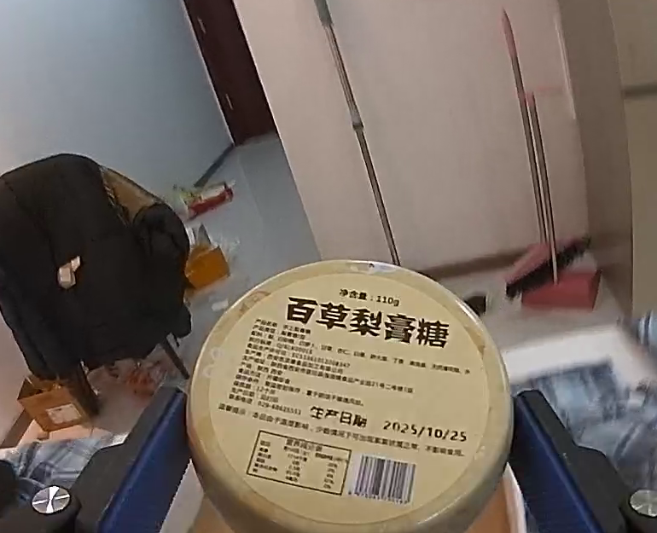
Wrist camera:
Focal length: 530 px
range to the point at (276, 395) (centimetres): 9.8
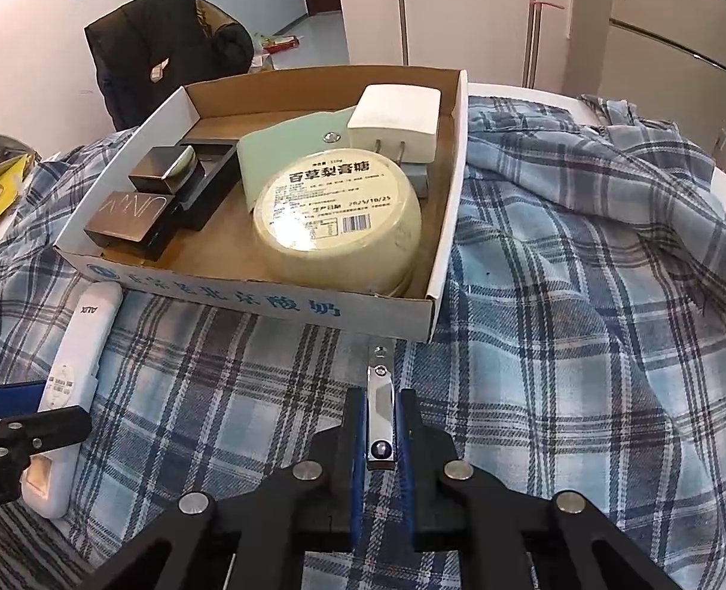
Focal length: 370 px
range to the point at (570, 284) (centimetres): 14.9
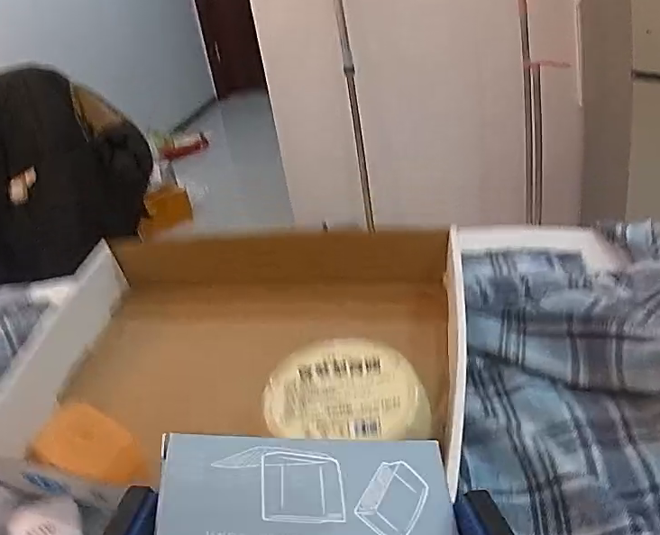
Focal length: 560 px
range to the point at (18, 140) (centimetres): 128.2
